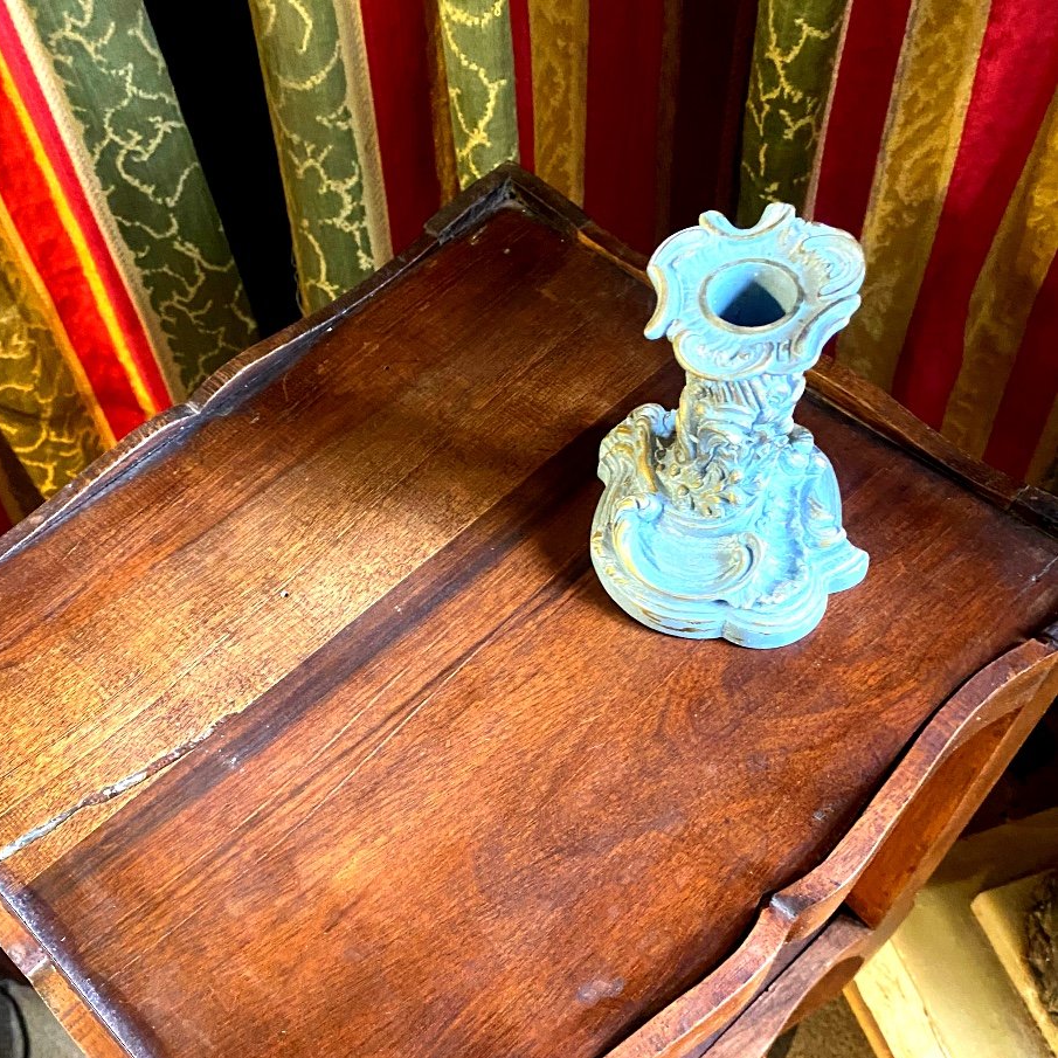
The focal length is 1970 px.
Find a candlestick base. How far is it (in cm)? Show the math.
Position in the image: (720, 536)
Edge pixels: (602, 499), (857, 581)
Size in pixels = √((857 − 602)² + (581 − 499)²) = 268 px
Real size ≈ 10.7 cm
Depth = focal length × real size / size in pixels = 1970 × 10.7 / 268 = 78.7 cm
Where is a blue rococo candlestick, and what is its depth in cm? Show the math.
Position in the image: (734, 441)
Edge pixels: (705, 634), (772, 205)
Size in pixels = √((772 − 705)² + (634 − 205)²) = 434 px
Real size ≈ 16.9 cm
Depth = focal length × real size / size in pixels = 1970 × 16.9 / 434 = 76.7 cm
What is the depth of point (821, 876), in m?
0.762
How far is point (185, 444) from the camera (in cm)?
86.5
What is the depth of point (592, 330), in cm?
87.8
